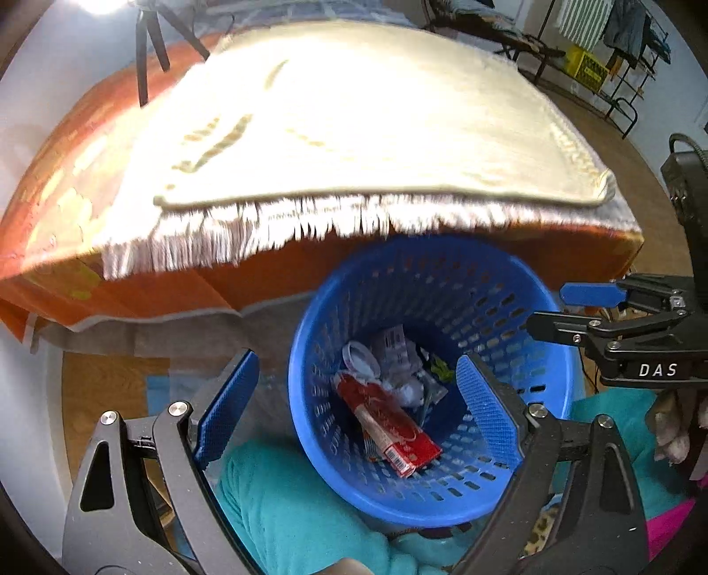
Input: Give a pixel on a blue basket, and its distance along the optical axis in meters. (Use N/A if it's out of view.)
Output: (483,481), 0.17 m
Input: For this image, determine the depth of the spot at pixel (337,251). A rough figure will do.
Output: 0.20 m
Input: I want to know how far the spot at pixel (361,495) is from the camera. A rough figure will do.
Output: 0.13 m
